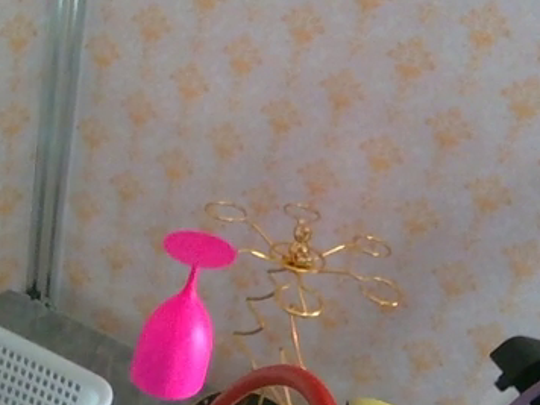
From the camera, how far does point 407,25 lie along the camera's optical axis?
68.9 centimetres

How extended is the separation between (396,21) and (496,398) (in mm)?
474

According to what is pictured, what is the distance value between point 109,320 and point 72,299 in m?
0.080

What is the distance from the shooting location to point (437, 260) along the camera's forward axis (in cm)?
75.3

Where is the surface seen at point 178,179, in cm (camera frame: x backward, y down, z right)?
(-88.8, -3.3, -13.1)

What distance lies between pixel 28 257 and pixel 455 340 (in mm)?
690

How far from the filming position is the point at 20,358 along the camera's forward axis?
2.411ft

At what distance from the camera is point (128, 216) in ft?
3.106

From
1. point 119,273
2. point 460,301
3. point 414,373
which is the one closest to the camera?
point 460,301

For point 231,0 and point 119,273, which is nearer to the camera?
point 231,0

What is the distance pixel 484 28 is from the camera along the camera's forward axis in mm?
652

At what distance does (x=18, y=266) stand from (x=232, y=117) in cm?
45.5

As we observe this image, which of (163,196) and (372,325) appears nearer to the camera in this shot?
(372,325)

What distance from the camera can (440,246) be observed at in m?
0.746

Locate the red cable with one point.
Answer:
[270,379]

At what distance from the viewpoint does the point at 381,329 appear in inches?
31.98

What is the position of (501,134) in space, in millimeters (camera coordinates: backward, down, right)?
(-676, -81, 272)

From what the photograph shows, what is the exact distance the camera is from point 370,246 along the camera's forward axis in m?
0.787
